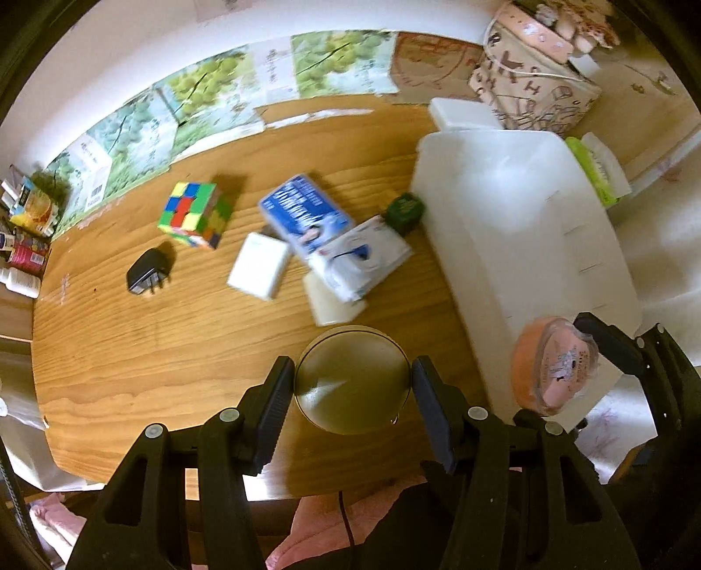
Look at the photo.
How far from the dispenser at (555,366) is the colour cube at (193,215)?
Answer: 11.8 in.
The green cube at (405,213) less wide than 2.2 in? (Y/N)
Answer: Y.
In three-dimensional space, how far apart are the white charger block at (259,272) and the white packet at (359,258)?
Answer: 3.7 in.
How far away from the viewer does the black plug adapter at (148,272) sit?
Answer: 9.5 in.
